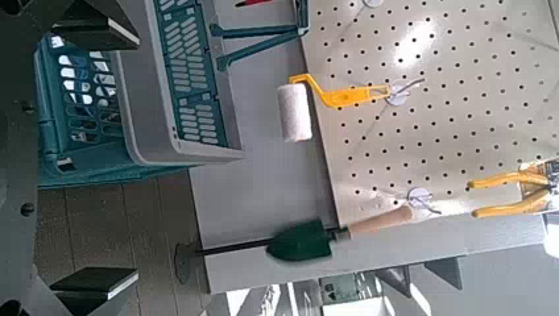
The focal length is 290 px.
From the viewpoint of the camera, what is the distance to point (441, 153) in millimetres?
469

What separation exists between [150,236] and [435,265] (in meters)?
0.945

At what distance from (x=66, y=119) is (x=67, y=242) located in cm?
14.1

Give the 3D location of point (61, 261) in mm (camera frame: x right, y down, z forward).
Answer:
(-198, 92, 255)

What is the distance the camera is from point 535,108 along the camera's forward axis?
0.454 meters

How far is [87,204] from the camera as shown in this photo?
0.295m

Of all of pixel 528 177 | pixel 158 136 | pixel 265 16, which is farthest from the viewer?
pixel 265 16

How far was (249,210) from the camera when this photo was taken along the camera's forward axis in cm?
53.4

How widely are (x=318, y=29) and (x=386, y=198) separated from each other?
0.315 meters

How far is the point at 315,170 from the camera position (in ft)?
1.701

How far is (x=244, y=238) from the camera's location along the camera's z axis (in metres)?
0.535

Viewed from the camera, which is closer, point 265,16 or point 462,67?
point 462,67

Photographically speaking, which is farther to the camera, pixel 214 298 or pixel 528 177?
pixel 214 298

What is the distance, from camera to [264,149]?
1.748 feet

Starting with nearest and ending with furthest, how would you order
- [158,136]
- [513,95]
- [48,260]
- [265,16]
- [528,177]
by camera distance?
[158,136] < [48,260] < [528,177] < [513,95] < [265,16]

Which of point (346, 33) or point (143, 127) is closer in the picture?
point (143, 127)

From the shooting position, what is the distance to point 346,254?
1.678ft

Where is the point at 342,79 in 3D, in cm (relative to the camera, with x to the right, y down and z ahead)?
(10.6, -13.9, 49.1)

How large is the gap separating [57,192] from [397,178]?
1.494ft

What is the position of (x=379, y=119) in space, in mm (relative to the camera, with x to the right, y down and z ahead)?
(166, -69, 482)

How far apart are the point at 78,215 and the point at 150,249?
13.0 cm

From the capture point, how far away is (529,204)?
0.375 m

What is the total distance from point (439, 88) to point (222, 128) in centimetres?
36.4
